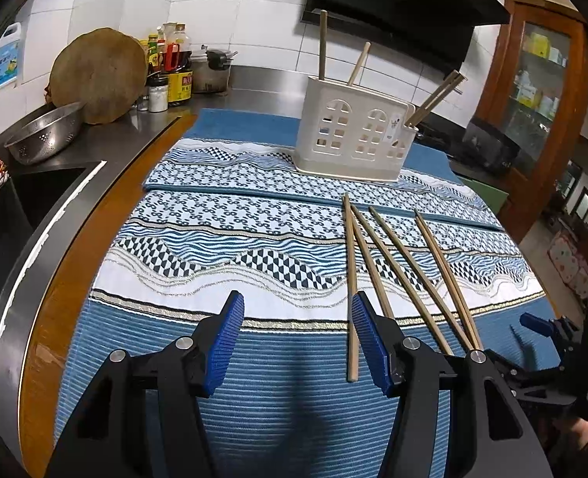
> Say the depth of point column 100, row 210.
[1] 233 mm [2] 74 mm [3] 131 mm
1
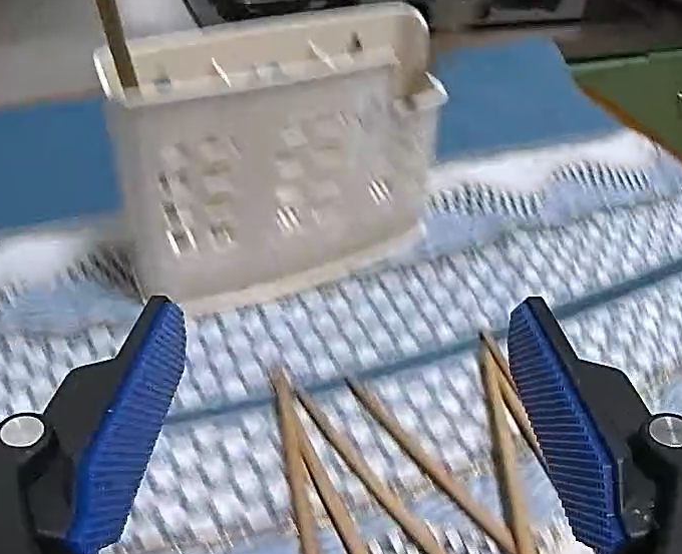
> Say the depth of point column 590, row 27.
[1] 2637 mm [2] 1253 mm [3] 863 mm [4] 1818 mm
3
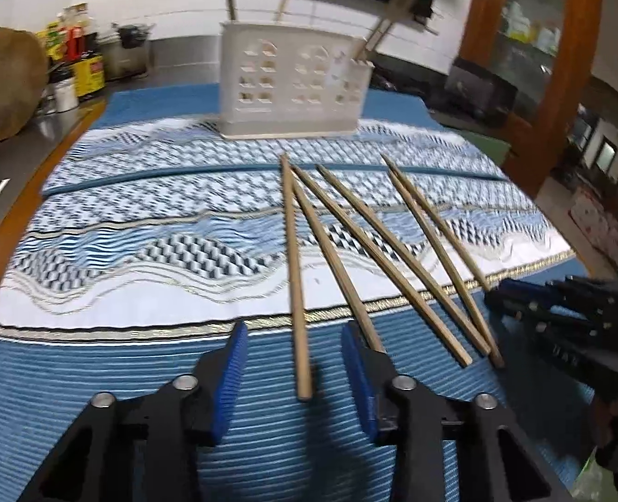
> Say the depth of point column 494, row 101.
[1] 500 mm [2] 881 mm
2
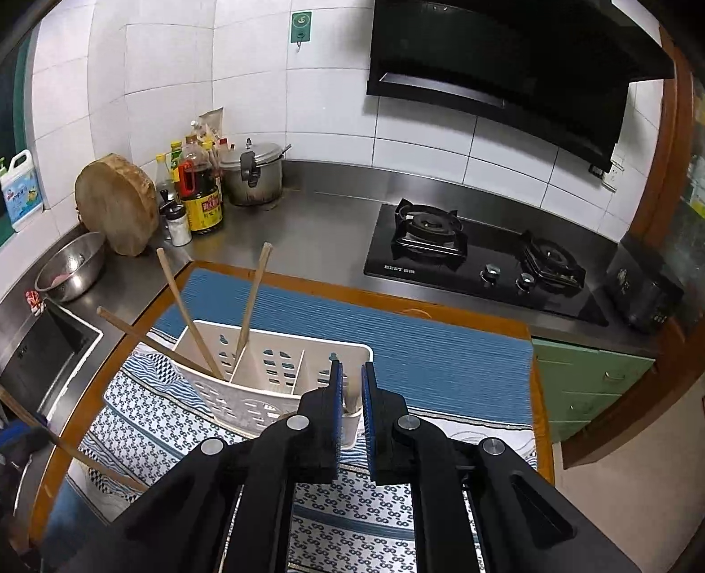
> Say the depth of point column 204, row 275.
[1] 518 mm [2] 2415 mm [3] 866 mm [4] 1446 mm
1
